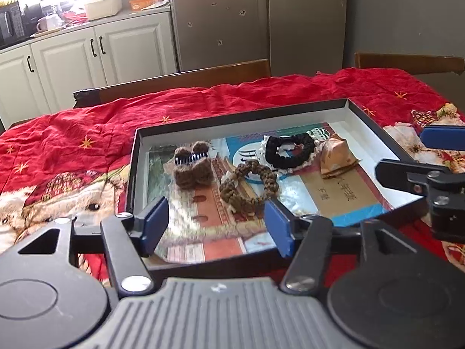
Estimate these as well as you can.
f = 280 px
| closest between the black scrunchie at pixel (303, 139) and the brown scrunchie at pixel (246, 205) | brown scrunchie |
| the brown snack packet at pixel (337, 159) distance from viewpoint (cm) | 30.6 |
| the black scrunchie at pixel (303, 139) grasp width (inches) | 2.3 |
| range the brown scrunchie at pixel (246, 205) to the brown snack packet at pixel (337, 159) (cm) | 12.2 |
